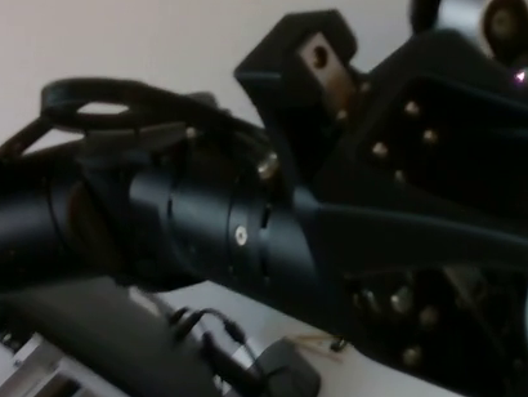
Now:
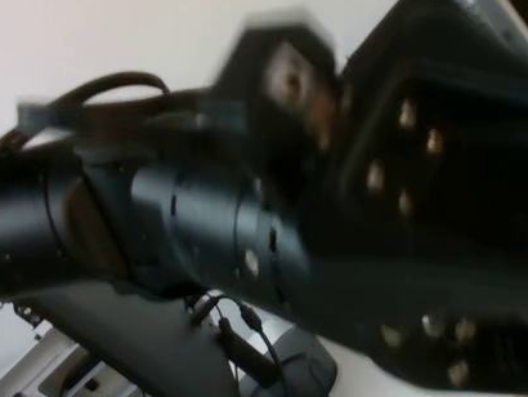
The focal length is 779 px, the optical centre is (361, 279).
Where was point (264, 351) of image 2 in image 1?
[249, 364]
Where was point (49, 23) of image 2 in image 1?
[38, 47]
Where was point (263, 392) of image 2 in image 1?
out of view
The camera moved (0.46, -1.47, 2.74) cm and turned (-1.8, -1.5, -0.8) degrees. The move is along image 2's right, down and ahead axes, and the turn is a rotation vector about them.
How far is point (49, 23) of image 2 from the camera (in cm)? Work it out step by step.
In image 1: (38, 47)
Lens distortion: small
With the camera's turn undone = (38, 47) rotated by (1.8, 1.5, 0.8) degrees = (62, 18)
Disparity in x = 62 - 49 = 13 px
Pixels from centre = 62 - 361 = -299 px
Depth = (focal length * move right - pixels from centre * move ahead) / disparity = (779 * 0.46 - (-299) * 2.74) / 13 = (358.34 - (-819.26)) / 13 = 1177.6 / 13 = 90.6 cm
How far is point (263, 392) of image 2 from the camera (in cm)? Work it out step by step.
In image 1: out of view, so can't triangulate
Depth by eye ~ 100.7 cm
